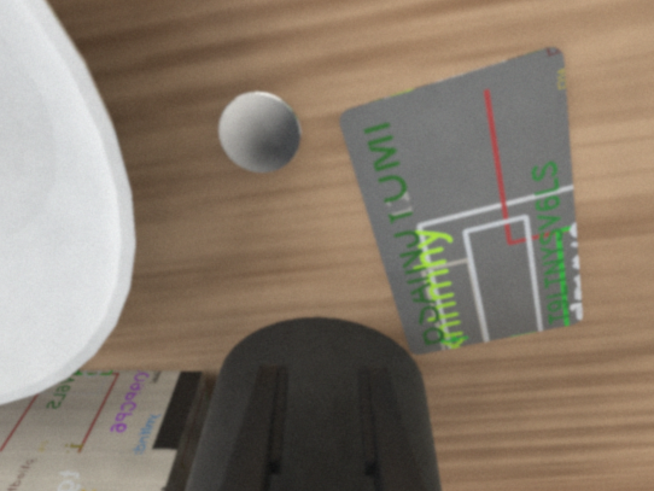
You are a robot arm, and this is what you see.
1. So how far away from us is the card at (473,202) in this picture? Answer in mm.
Around 142 mm
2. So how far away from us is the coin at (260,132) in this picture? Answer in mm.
Around 132 mm
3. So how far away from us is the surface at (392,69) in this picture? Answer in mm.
Around 125 mm
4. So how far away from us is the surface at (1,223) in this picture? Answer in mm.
Around 147 mm
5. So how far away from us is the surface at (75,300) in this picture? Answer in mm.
Around 134 mm
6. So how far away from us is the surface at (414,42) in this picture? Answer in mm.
Around 122 mm
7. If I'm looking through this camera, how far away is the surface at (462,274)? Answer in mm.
Around 155 mm
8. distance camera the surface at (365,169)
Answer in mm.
Around 138 mm
